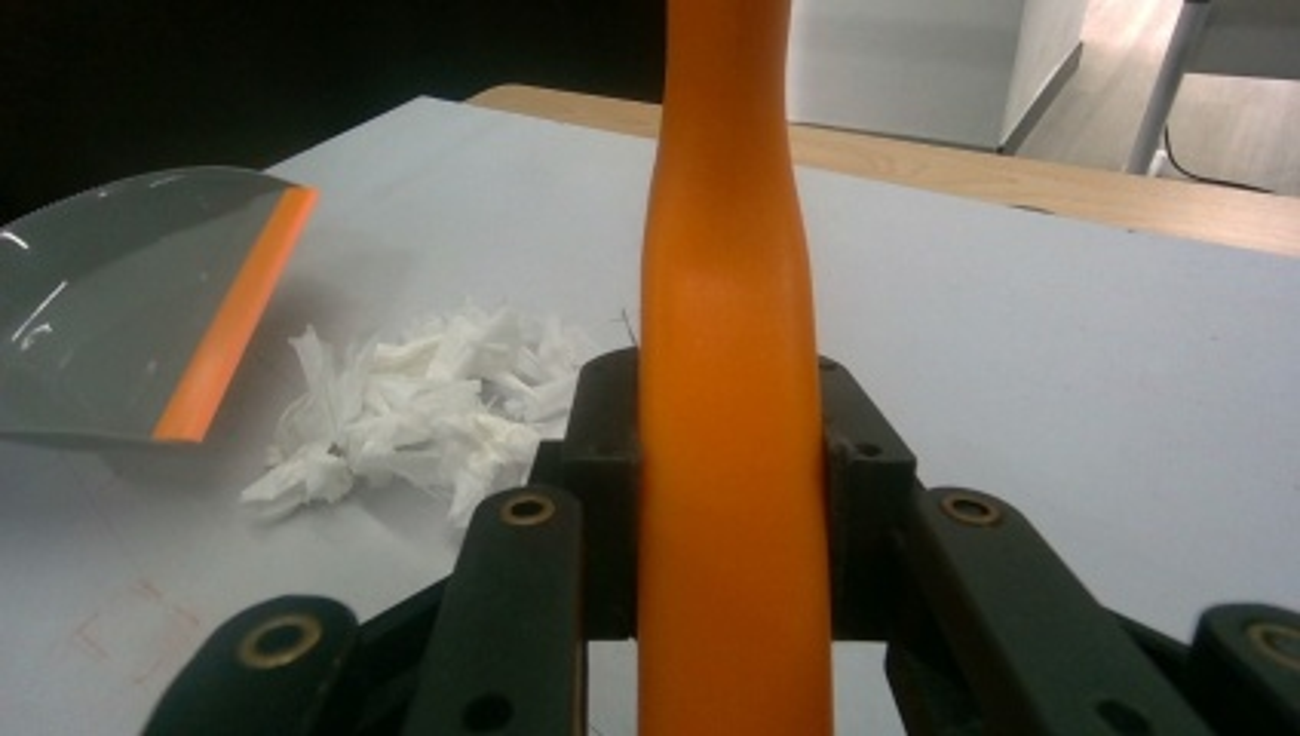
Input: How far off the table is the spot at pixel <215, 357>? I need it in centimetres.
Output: 4.6 centimetres
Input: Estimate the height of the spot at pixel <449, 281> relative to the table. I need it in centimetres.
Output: 0.0 centimetres
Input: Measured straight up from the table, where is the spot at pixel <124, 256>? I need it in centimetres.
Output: 5.4 centimetres
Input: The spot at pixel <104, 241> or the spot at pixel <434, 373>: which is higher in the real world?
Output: the spot at pixel <104, 241>
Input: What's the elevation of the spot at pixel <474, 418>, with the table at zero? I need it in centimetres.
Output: 2.7 centimetres
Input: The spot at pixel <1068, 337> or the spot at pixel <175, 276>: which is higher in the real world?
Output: the spot at pixel <175, 276>
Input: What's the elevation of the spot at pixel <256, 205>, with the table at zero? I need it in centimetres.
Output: 5.9 centimetres
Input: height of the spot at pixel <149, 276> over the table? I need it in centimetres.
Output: 4.8 centimetres
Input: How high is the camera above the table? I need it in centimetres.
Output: 19.8 centimetres
